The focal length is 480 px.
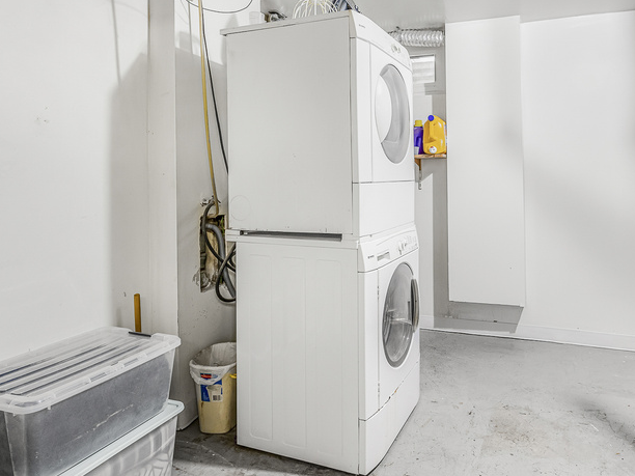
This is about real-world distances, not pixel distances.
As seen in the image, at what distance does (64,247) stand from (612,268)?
12.1ft

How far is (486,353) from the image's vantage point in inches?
141

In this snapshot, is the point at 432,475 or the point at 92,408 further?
the point at 432,475

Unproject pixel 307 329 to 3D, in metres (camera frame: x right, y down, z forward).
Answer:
(-0.04, 0.41, 2.09)

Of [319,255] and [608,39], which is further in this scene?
[608,39]

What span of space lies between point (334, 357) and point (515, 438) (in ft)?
3.52

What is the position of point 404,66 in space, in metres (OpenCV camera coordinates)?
(0.44, -0.86, 2.46)

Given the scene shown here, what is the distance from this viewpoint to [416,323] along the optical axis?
2528 mm

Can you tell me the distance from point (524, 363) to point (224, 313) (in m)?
2.14

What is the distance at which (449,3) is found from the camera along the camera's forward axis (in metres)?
3.50

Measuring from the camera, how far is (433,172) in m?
4.16

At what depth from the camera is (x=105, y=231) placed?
2288 mm

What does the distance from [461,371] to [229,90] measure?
7.58 feet

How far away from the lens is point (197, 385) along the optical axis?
2449 mm

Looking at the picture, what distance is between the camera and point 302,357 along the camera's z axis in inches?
83.0

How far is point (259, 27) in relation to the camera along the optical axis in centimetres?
218

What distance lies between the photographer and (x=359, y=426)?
1984mm

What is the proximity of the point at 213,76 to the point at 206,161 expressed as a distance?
1.58ft

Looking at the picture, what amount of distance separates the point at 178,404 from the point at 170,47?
5.55ft

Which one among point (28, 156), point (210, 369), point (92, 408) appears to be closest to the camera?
point (92, 408)

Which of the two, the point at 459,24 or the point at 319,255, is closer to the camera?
the point at 319,255

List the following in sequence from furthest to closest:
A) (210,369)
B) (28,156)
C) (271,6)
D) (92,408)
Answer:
(271,6) > (210,369) > (28,156) > (92,408)

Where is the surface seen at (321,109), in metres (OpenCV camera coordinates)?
(0.02, -0.53, 2.04)
